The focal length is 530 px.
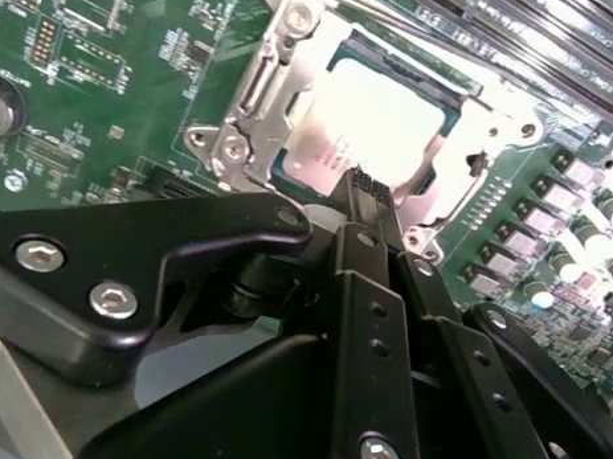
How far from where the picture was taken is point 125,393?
7.3 centimetres

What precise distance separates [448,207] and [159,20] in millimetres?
108

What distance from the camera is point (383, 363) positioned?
0.264ft

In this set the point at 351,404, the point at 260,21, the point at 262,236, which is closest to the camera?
the point at 351,404

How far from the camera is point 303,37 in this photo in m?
0.155

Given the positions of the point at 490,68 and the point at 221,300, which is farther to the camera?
the point at 490,68

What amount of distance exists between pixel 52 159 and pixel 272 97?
0.083 metres

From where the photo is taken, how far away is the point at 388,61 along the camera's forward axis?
15.9 cm

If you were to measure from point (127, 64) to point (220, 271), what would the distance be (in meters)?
0.092

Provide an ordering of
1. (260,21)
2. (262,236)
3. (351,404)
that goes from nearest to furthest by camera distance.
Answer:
(351,404) < (262,236) < (260,21)

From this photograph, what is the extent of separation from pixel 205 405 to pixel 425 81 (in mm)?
126

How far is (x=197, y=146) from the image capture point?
179 mm

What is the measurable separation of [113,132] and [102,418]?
0.130m

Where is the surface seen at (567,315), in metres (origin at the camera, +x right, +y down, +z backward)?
(0.105, 0.035, -0.207)

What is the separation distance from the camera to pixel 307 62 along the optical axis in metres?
0.158

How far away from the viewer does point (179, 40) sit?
163 millimetres

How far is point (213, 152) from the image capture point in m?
0.176

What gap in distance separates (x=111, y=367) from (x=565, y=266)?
0.549 feet

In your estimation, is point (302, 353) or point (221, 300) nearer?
point (302, 353)

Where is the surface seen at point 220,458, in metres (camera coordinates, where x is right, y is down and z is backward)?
(-0.010, 0.027, -0.062)

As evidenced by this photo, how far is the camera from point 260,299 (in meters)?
0.112

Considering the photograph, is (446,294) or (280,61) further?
(280,61)

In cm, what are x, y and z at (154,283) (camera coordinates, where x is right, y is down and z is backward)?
(-2.3, 0.8, -7.9)
